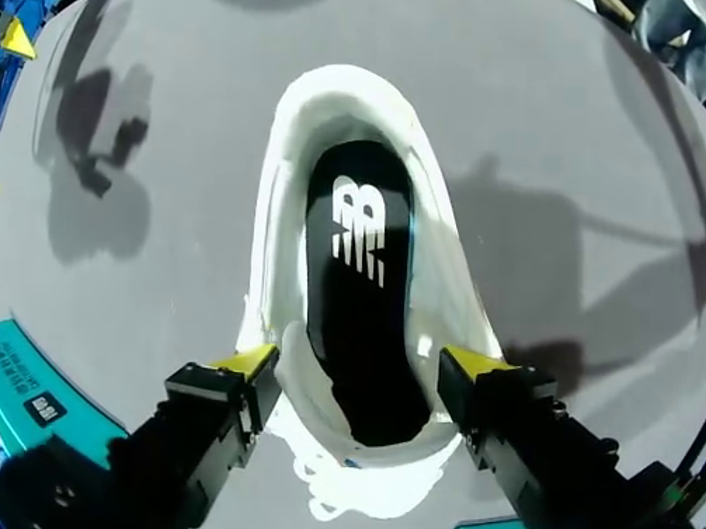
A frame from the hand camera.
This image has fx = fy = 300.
Prompt: If I'm looking through this camera, how far away is the point at (410, 21)?
Response: About 17.9 cm.

Prompt: Work out how far the point at (438, 24) is from the camera's viewpoint.
Response: It's roughly 17.8 cm from the lens.

Prompt: Can you tell if the point at (230, 52) is more than 40 cm away from the camera? (Y/N)
Response: N

Prompt: In this picture, how far from the camera is the point at (159, 275)?
Response: 21.4 cm.

Prompt: Does the point at (195, 359) sit beyond the 40 cm mark from the camera? (Y/N)
Response: N

Prompt: Check whether the distance from the camera to the point at (207, 111) exceeds 48 cm. (Y/N)
Response: N

Prompt: What's the distance to the point at (482, 65) from the camera position?
Response: Roughly 18.0 cm.

